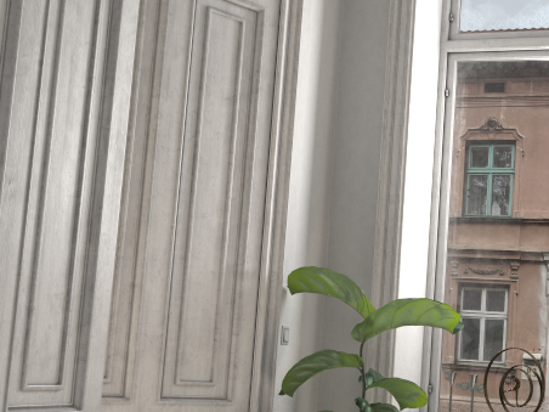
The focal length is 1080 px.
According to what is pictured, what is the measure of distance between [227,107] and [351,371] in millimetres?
1398

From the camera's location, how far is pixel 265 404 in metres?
4.37

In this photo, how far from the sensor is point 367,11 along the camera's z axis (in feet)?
16.9

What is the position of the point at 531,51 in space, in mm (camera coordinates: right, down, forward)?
(1278, -767, 5303)

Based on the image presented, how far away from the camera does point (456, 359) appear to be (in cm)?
524

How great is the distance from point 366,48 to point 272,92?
33.0 inches

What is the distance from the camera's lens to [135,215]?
3.99m

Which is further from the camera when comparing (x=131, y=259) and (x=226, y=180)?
(x=226, y=180)

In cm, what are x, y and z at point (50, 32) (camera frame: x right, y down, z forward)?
(-64, -49, 310)

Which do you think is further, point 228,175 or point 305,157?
point 305,157

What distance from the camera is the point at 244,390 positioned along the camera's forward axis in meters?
4.30

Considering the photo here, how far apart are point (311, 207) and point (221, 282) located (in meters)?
0.78

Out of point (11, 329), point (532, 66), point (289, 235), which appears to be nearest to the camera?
point (11, 329)

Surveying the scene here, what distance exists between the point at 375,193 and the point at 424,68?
0.70 metres

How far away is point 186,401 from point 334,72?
71.7 inches

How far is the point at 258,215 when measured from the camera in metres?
4.39

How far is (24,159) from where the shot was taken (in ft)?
9.75

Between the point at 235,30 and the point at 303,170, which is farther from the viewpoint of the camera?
the point at 303,170

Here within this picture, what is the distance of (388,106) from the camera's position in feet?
16.4

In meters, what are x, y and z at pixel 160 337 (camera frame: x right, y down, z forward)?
(-0.42, 0.49, 4.03)

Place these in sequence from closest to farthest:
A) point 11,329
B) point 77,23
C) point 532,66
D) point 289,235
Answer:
point 11,329 → point 77,23 → point 289,235 → point 532,66

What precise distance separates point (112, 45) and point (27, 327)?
3.05 feet

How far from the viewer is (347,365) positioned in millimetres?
4411
